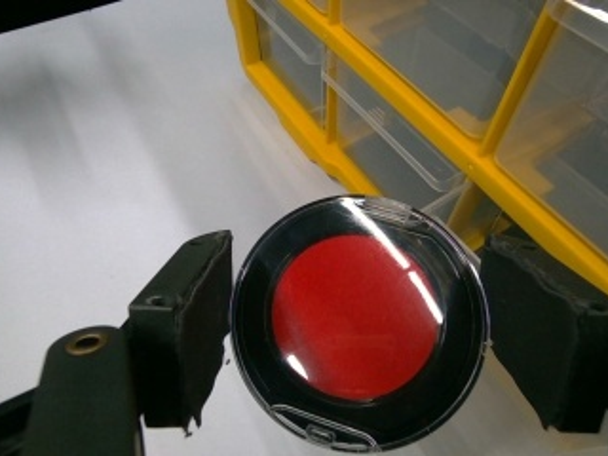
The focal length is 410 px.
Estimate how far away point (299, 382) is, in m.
0.078
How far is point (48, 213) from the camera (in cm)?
31.8
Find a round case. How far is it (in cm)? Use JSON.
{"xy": [361, 314], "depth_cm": 8.2}
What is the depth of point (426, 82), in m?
0.195
